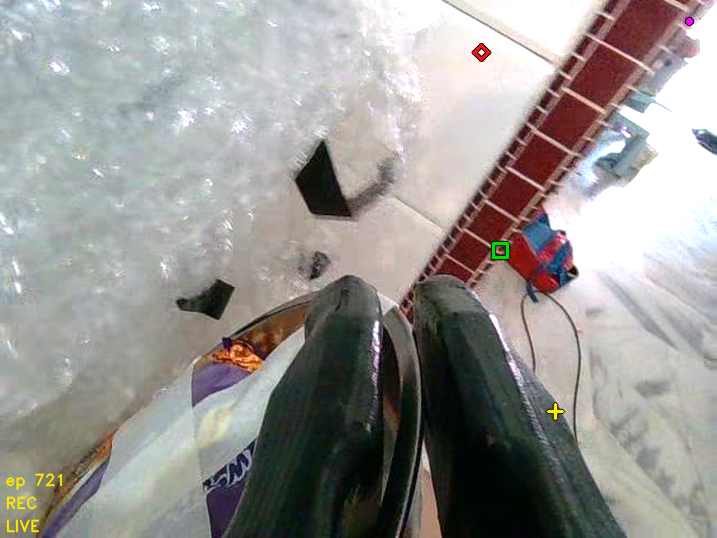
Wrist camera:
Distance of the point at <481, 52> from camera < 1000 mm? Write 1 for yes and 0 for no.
1
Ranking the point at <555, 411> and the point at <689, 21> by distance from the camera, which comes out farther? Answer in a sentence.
In terms of distance to the camera, between the point at <555, 411> and the point at <689, 21> the larger belongs to the point at <689, 21>.
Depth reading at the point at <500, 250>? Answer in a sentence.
From where the picture was taken, the point at <500, 250> is about 574 mm away.
